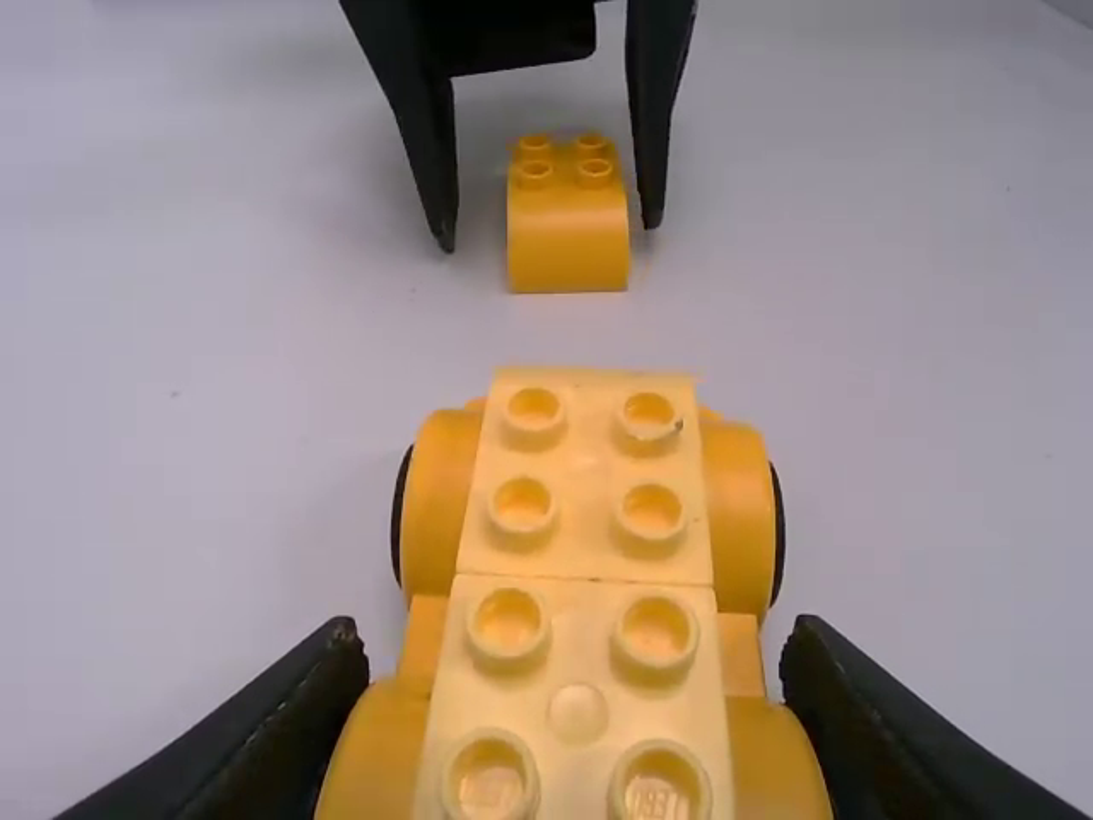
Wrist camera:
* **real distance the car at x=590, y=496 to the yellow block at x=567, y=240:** 10.3 centimetres
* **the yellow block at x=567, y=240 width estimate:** 3.2 centimetres
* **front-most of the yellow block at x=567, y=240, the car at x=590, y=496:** The car
